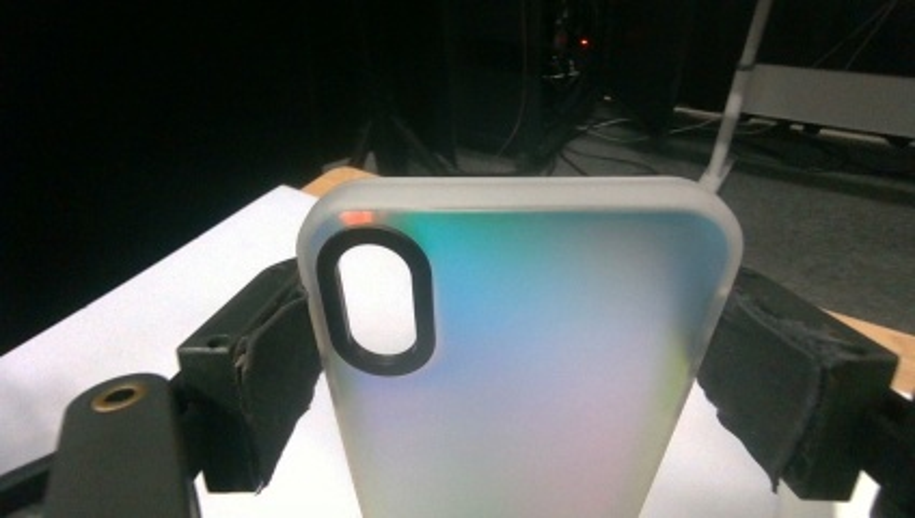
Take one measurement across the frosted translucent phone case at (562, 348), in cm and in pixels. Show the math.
Physical size ~ 6.6 cm
Edge pixels: (322, 348), (704, 348)
Size in the image = 704 - 322 = 382 px
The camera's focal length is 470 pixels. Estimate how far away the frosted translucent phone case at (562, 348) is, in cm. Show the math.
Distance from the camera = focal length * physical size / size in the image = 470 * 6.6 / 382 = 8.1 cm
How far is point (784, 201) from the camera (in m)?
1.489
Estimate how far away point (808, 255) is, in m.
1.308
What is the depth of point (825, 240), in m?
1.343
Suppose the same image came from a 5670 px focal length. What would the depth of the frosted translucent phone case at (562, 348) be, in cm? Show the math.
Distance from the camera = focal length * physical size / size in the image = 5670 * 6.6 / 382 = 98.0 cm
